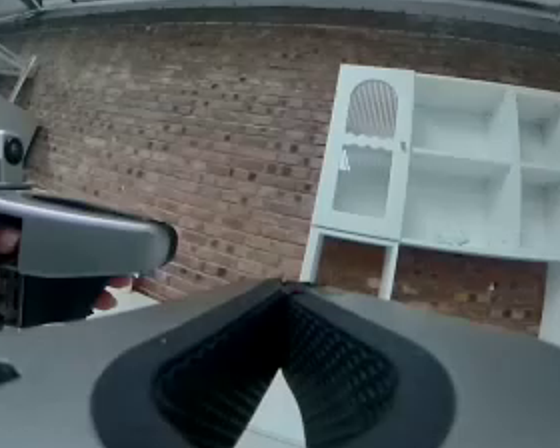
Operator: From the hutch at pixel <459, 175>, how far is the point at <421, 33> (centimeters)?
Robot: About 86.7 centimeters.
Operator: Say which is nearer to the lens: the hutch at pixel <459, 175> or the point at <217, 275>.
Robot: The hutch at pixel <459, 175>, I think.
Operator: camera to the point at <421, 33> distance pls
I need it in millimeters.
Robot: Around 1348 millimeters.
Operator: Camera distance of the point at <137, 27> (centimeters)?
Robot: It's 181.5 centimeters away.
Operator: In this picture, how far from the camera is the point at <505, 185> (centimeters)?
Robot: Looks like 98.2 centimeters.
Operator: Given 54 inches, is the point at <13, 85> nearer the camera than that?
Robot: no
